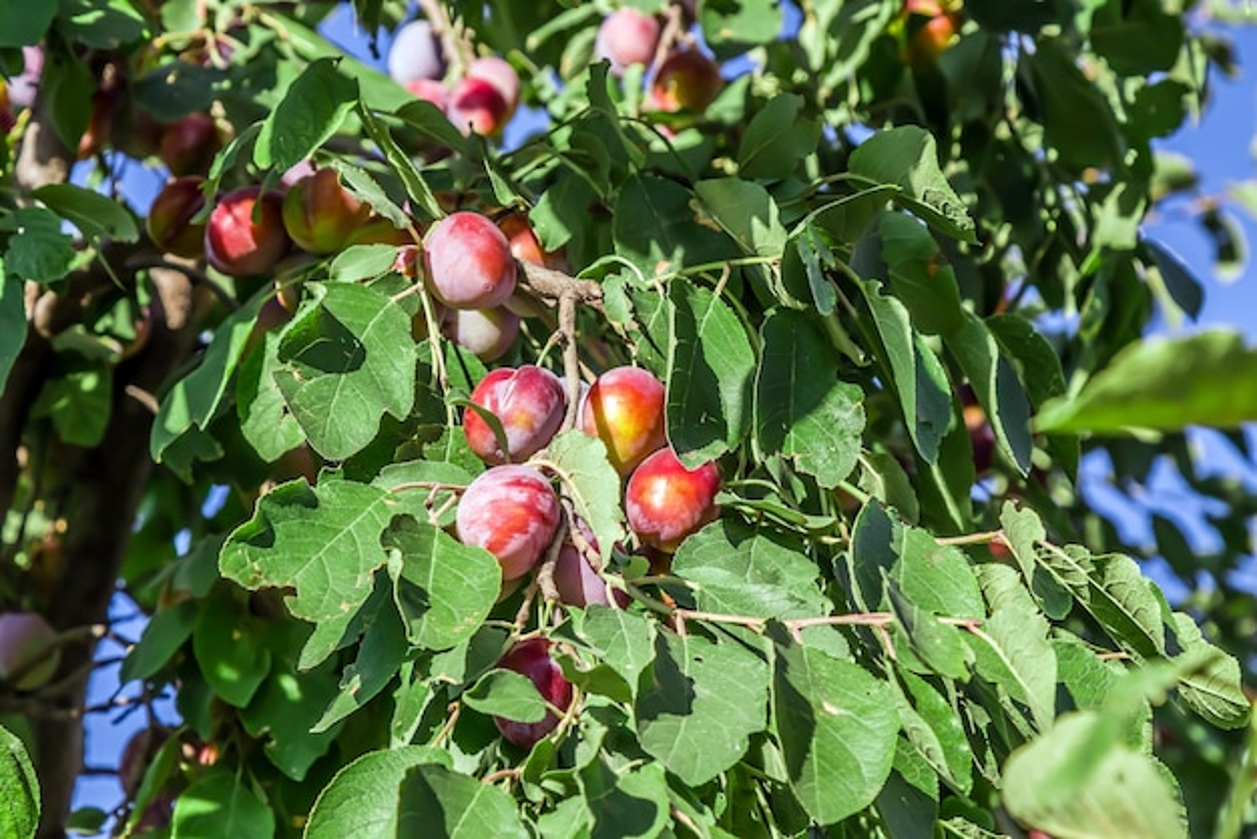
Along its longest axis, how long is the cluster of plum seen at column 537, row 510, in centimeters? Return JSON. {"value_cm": 15.7}
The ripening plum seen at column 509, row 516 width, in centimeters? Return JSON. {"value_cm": 4.0}
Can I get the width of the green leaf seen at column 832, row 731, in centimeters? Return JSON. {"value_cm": 4.3}
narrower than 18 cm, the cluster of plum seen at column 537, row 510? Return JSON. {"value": true}
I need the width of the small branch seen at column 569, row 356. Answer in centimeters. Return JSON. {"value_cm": 0.7}
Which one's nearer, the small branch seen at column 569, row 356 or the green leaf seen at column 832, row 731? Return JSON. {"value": "green leaf"}
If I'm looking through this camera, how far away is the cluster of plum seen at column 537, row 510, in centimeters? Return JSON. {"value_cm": 87.7}
